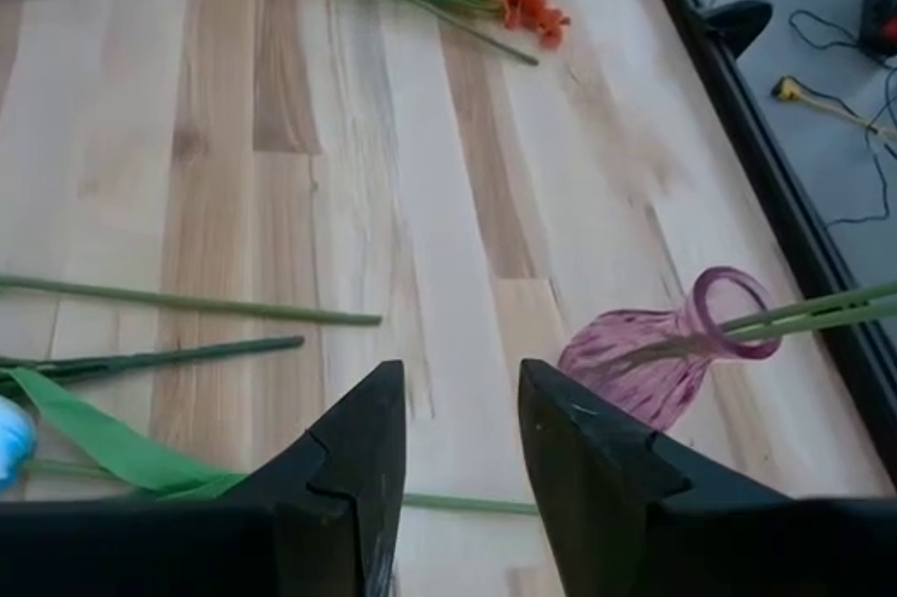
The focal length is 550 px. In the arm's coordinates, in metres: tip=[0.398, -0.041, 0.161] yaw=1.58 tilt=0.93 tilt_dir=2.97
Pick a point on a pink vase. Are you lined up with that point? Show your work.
Pink vase: at (659, 358)
Spot straight below the gripper: (352, 517)
Gap right in the image ≈ 0.115 m
Gap up in the image ≈ 0.054 m
Image right, in the arm's axes = (cos(yaw), sin(yaw)) = (cos(1.58), sin(1.58)) = (-0.009, 1.000)
Image up, in the arm's axes = (-sin(yaw), cos(yaw)) = (-1.000, -0.009)
Move = gap right × image right + gap up × image up = 0.115 × (-0.009, 1.000) + 0.054 × (-1.000, -0.009) = (-0.055, 0.115) m
Target = tip + move = (0.398, -0.041) + (-0.055, 0.115) = (0.343, 0.074) m
Distance to move = √((-0.055)² + 0.115²) = 0.127 m
Lined up (within 0.02 m)? 0.127 ≥ 0.02, so no
